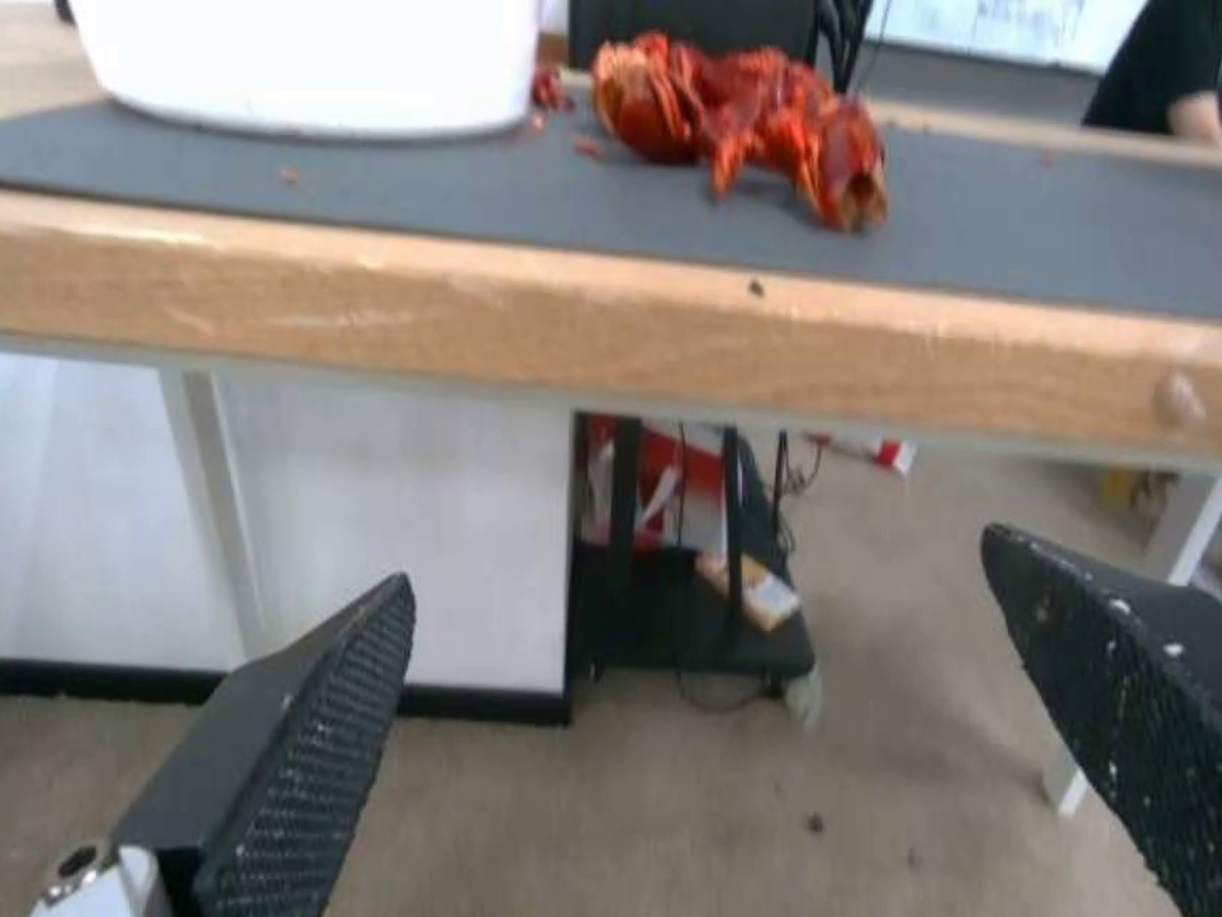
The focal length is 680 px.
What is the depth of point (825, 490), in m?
1.75
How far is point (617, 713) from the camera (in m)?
1.17
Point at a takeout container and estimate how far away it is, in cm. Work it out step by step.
Position in the image: (356, 68)
Edge pixels: (93, 69), (531, 69)
Span in pixels = 531 - 93 = 438 px
True span: about 17.5 cm
Distance = focal length * true span / span in pixels = 680 * 17.5 / 438 = 27.2 cm
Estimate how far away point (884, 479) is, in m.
1.83
